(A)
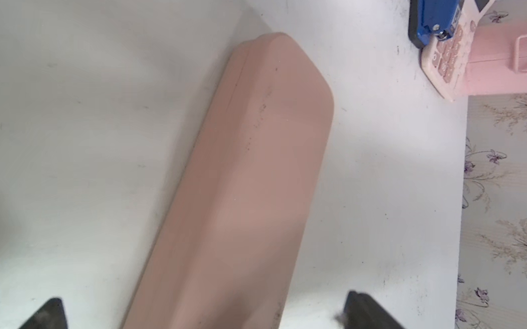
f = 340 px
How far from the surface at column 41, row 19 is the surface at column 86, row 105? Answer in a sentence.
Going straight from the surface at column 86, row 105 to the surface at column 41, row 19 covers 3.2 centimetres.

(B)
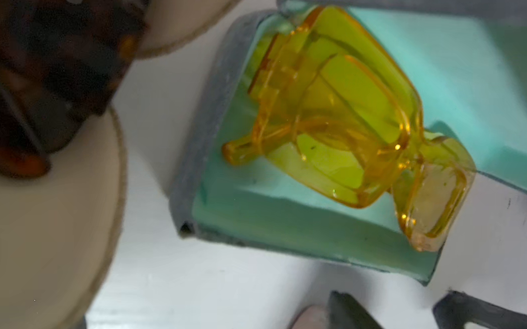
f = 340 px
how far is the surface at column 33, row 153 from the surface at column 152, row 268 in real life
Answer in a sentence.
A string stretched from the surface at column 152, row 268 to the surface at column 33, row 153 would measure 6.1 centimetres.

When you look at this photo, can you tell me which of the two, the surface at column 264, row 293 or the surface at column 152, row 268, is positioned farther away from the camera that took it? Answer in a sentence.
Of the surface at column 264, row 293 and the surface at column 152, row 268, the one farther from the camera is the surface at column 264, row 293.

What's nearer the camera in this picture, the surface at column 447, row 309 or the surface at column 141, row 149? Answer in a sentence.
When the surface at column 447, row 309 and the surface at column 141, row 149 are compared by distance to the camera, the closer is the surface at column 141, row 149.

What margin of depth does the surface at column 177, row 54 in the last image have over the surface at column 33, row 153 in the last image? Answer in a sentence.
Compared with the surface at column 33, row 153 in the last image, the surface at column 177, row 54 in the last image is farther from the lens by 3.7 centimetres.

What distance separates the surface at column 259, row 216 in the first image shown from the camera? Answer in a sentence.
The camera is separated from the surface at column 259, row 216 in the first image shown by 16.0 centimetres.

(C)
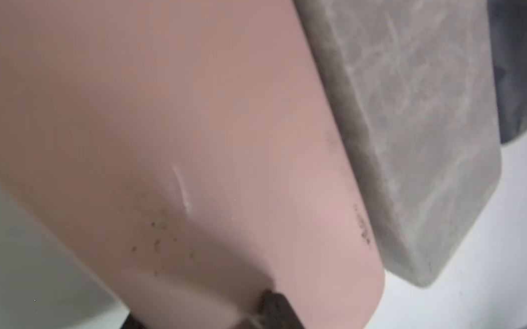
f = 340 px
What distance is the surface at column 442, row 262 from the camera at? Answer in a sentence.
In camera coordinates, the surface at column 442, row 262 has a depth of 15.3 centimetres.

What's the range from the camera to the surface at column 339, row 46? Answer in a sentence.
From the lens, the surface at column 339, row 46 is about 8.2 centimetres away.

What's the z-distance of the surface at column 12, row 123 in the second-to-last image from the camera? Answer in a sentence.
Looking through the camera, the surface at column 12, row 123 in the second-to-last image is about 5.3 centimetres away.

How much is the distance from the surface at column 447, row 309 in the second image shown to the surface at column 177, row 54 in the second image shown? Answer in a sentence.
The distance separating the surface at column 447, row 309 in the second image shown and the surface at column 177, row 54 in the second image shown is roughly 20.7 centimetres.

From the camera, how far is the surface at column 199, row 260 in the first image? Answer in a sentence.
The surface at column 199, row 260 in the first image is at a depth of 13.5 centimetres.

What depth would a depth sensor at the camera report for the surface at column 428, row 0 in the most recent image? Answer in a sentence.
Judging by eye, the surface at column 428, row 0 in the most recent image is 9.6 centimetres from the camera.

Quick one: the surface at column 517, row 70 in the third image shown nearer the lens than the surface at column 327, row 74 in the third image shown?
No

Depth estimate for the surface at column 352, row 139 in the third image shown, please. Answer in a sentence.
In camera coordinates, the surface at column 352, row 139 in the third image shown has a depth of 9.9 centimetres.

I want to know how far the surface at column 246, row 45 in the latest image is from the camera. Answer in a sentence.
The distance between the lens and the surface at column 246, row 45 in the latest image is 7.1 centimetres.

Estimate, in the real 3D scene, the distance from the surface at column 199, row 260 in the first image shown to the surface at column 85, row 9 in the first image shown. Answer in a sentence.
Taking depth into account, the surface at column 199, row 260 in the first image shown and the surface at column 85, row 9 in the first image shown are 10.1 centimetres apart.

